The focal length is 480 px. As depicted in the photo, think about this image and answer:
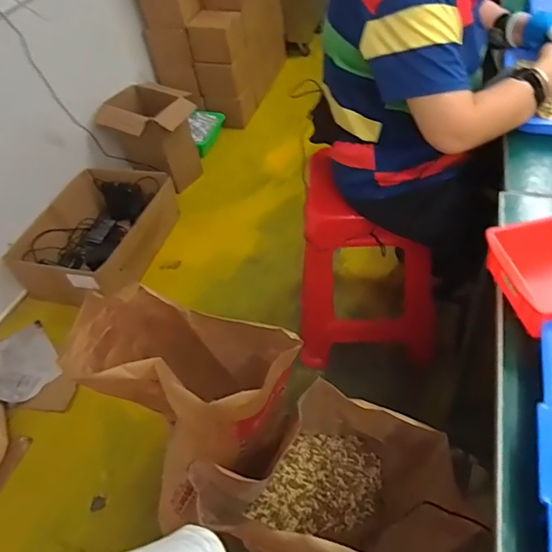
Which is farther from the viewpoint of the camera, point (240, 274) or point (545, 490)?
point (240, 274)

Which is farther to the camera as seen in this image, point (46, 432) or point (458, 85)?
point (46, 432)

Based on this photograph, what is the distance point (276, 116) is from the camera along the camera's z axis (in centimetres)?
240.4

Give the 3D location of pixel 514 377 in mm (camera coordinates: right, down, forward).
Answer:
(258, 109, 509)

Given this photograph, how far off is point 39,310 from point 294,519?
1.209 metres

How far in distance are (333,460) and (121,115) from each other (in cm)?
160.8

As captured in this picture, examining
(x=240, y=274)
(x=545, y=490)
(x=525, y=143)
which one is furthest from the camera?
(x=240, y=274)

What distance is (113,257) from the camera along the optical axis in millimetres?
1691

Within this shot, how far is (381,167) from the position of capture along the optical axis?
0.938 m

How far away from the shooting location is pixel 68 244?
1.905 metres

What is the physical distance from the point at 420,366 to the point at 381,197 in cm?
52.8

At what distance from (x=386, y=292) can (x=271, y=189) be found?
791 millimetres

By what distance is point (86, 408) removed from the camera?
151.4 centimetres

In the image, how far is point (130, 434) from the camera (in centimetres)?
142.2

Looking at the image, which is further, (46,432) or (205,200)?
(205,200)

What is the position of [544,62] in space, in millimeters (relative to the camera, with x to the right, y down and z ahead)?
(459, -366, 770)

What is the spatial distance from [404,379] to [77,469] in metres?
0.926

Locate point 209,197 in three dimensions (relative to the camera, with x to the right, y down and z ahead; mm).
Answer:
(-287, -349, 2143)

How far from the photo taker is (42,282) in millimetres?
1796

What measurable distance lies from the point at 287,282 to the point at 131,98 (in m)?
1.024

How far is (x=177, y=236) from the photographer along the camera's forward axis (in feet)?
6.332

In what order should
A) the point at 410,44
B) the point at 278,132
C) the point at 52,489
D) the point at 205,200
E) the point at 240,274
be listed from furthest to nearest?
the point at 278,132 → the point at 205,200 → the point at 240,274 → the point at 52,489 → the point at 410,44

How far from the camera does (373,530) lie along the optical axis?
1.146m
